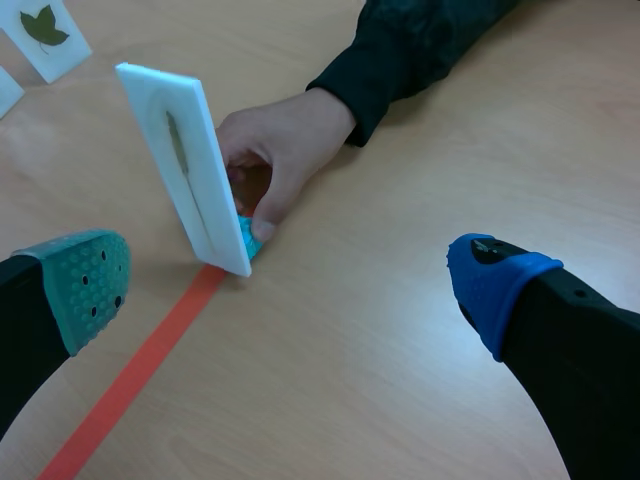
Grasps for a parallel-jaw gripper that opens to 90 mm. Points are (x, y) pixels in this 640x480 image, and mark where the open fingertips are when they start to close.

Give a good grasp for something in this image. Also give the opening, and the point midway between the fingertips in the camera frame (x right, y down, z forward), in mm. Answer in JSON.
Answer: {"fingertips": [[116, 122], [237, 135]], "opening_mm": 71, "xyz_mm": [-81, -59, 210]}

